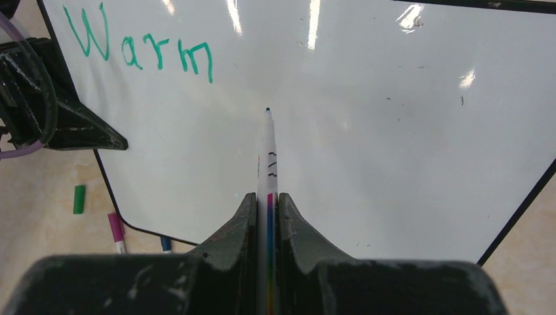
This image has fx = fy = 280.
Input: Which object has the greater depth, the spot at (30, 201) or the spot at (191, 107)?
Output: the spot at (30, 201)
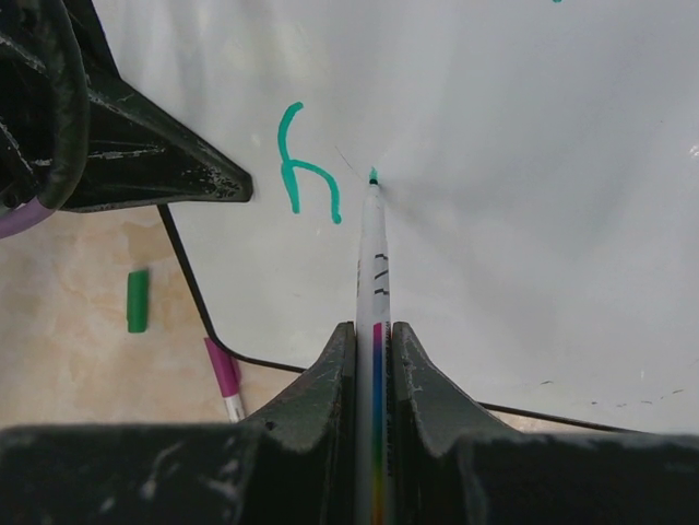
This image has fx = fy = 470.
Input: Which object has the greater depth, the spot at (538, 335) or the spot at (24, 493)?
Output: the spot at (538, 335)
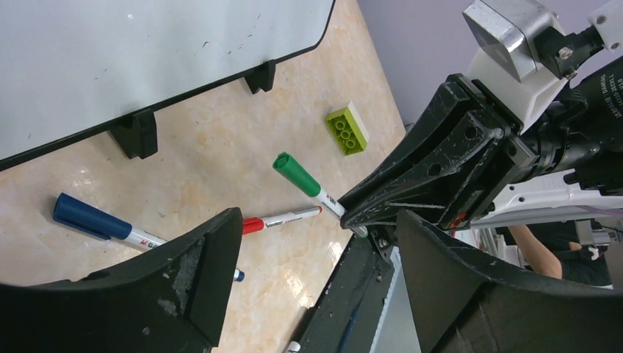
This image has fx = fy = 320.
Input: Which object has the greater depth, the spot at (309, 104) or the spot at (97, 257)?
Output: the spot at (309, 104)
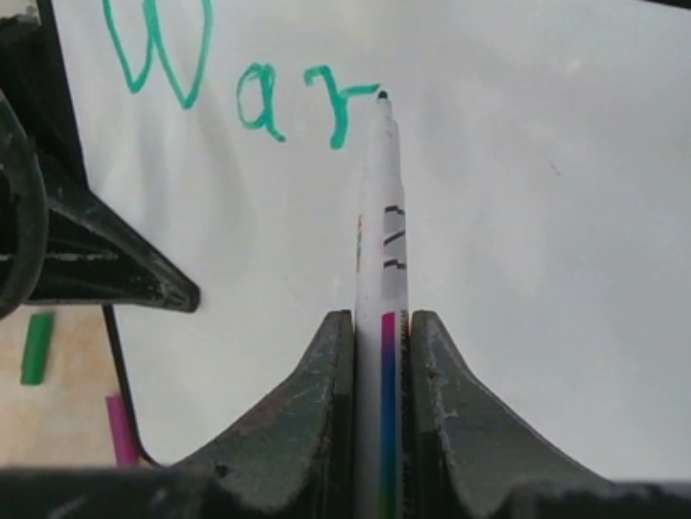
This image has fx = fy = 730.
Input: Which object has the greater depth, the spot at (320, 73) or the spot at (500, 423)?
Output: the spot at (320, 73)
